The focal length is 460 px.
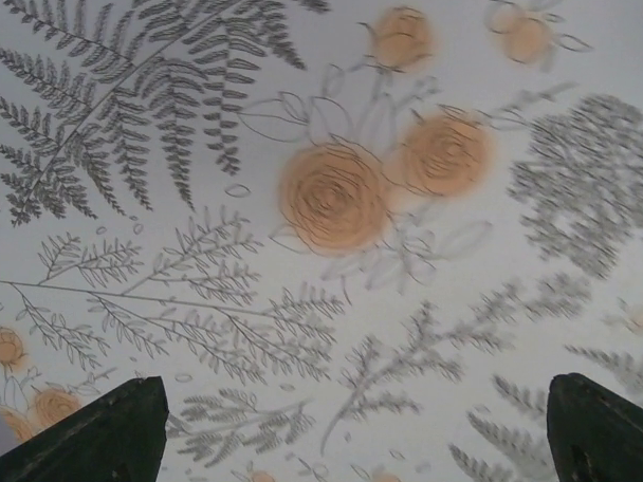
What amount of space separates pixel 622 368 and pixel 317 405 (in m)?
0.118

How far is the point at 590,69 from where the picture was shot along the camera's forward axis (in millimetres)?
133

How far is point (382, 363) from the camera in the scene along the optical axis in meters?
0.180

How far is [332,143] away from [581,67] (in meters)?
0.081

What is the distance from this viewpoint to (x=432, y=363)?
17.6cm

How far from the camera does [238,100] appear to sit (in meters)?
0.160

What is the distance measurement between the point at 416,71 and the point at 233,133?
2.62 inches

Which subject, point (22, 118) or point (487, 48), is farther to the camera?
point (22, 118)

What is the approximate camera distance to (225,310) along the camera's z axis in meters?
0.188

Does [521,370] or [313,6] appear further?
[521,370]

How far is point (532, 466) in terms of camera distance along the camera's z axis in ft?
0.593

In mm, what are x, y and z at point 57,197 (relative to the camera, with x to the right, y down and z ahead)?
(-106, -18, 188)

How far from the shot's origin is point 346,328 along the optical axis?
179mm

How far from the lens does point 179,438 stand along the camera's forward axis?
216 millimetres

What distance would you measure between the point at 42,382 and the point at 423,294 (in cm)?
18.4

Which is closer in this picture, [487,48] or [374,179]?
[487,48]

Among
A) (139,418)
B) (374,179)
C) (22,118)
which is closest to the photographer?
(139,418)

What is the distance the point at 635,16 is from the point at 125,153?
175 mm

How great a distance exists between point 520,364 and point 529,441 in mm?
35

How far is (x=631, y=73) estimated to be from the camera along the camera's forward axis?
0.131 m

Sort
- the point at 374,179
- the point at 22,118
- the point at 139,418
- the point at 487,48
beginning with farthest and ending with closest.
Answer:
1. the point at 22,118
2. the point at 374,179
3. the point at 487,48
4. the point at 139,418

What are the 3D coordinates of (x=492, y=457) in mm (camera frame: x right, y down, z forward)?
(70, 88, 183)

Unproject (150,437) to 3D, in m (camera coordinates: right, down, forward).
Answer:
(-0.033, 0.038, 0.091)
